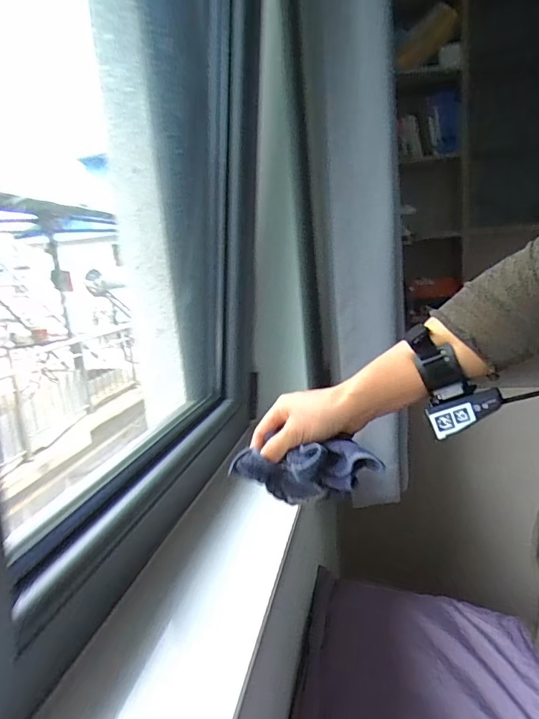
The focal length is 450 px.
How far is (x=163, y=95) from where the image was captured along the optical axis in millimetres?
653

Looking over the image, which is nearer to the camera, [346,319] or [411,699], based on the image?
[411,699]

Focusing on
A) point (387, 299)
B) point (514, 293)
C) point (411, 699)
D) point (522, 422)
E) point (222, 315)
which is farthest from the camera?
point (522, 422)

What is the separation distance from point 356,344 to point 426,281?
1.576 meters

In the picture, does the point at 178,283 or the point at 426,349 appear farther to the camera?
the point at 178,283

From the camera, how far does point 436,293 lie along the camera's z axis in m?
2.283

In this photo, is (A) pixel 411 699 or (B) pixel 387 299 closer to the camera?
(A) pixel 411 699

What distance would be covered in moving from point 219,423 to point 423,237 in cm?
172.6

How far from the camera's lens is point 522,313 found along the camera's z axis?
0.368 metres

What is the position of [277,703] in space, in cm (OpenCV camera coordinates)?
(1.5, 60.7, 79.0)

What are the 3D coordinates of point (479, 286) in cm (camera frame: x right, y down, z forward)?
(18.4, -6.4, 39.1)

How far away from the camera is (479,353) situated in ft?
1.285

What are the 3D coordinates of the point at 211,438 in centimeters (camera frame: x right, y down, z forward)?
(-9.1, 12.4, 70.5)

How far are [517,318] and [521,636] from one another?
0.582m

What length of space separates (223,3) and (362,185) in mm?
369

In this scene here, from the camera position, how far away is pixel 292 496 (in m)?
0.479

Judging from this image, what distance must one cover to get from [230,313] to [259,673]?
0.664 metres

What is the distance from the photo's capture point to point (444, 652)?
667mm

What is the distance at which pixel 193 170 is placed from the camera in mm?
688

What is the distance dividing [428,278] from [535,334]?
1990mm

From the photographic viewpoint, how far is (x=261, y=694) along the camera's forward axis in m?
0.795

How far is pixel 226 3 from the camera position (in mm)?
625

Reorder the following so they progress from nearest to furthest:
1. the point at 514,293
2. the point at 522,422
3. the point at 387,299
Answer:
the point at 514,293 → the point at 387,299 → the point at 522,422
